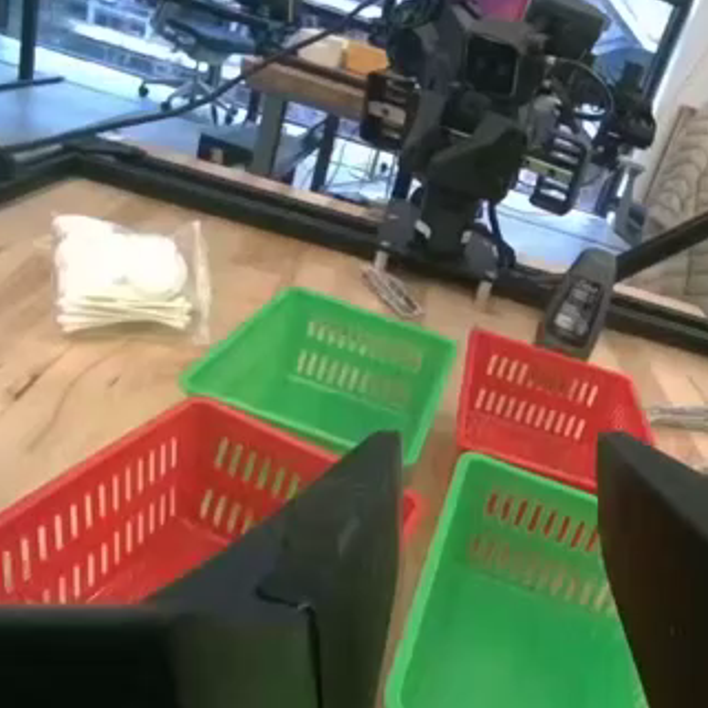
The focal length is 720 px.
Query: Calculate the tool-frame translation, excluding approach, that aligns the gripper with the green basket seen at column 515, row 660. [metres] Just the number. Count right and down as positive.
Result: [0.020, 0.179]
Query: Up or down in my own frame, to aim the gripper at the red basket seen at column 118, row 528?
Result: down
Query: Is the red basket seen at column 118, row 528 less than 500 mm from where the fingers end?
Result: Yes
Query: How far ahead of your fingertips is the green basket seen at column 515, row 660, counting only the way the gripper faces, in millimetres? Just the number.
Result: 143
